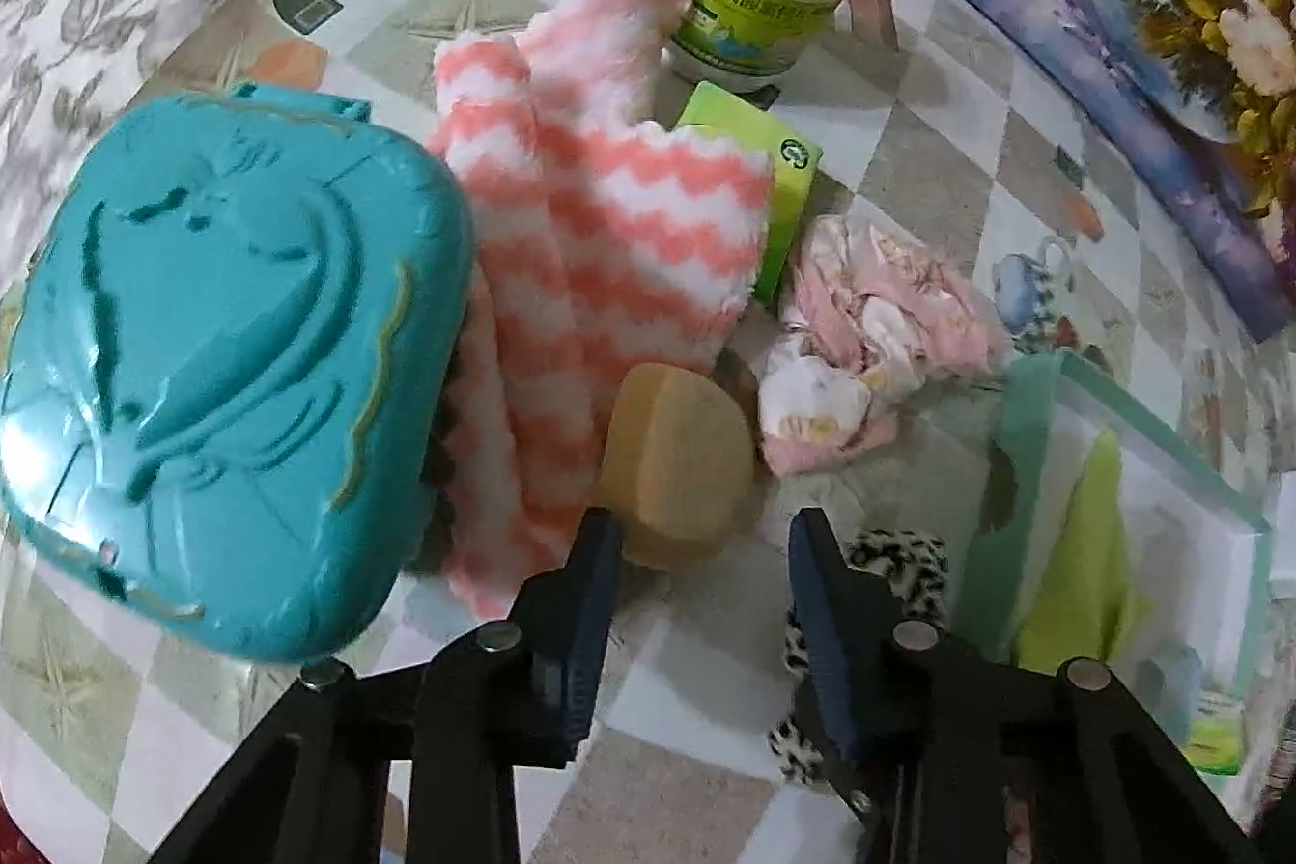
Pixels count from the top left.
the pink cloth near <881, 314>, width
Use metres.

0.055m

distance the pink-and-white zigzag cloth near <617, 235> and the pink cloth near <881, 314>
Use metres.

0.082m

Which is more close to camera, the small green carton or the pink-and-white zigzag cloth near <617, 235>?

the pink-and-white zigzag cloth

